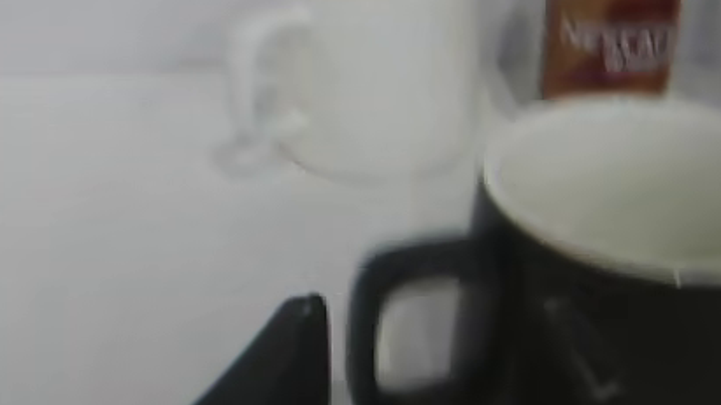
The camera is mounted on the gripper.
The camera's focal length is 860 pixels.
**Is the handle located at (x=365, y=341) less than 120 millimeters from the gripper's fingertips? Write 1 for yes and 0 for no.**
1

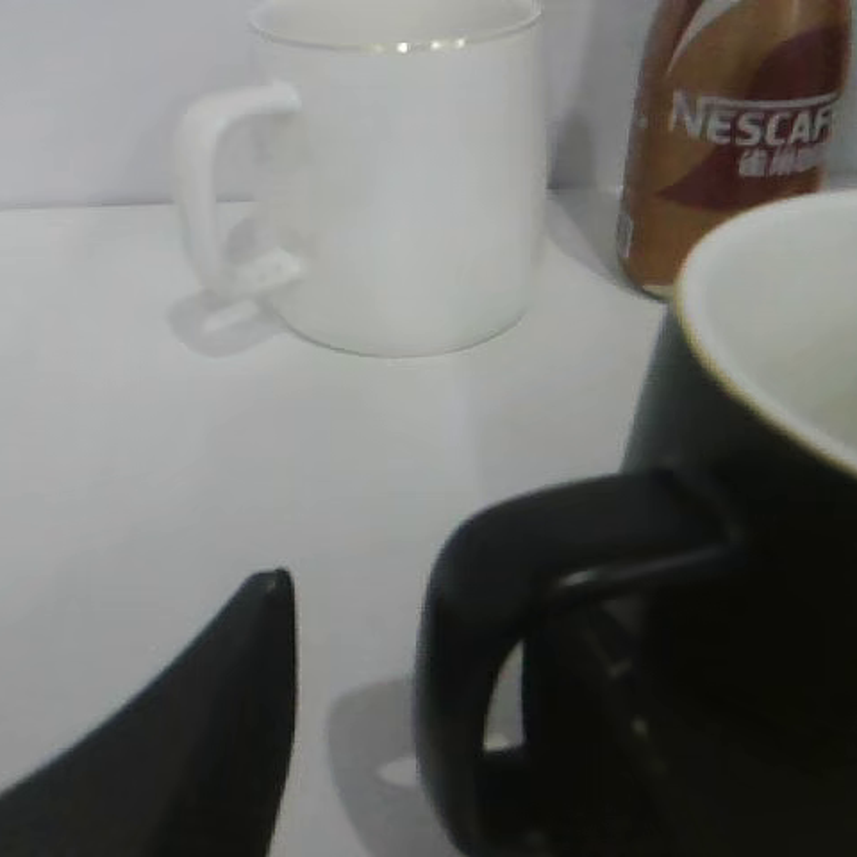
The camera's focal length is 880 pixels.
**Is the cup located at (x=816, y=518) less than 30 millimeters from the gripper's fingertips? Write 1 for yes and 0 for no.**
0

